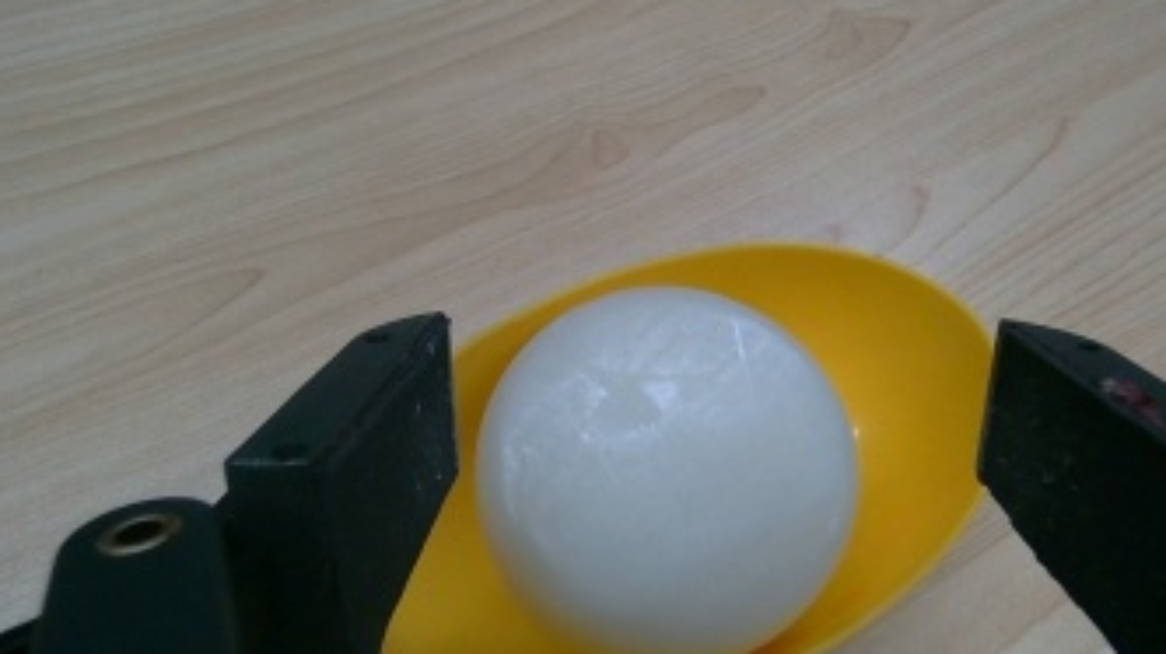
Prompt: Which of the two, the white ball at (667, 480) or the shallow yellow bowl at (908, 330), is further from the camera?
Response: shallow yellow bowl

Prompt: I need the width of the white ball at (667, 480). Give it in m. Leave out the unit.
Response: 0.061

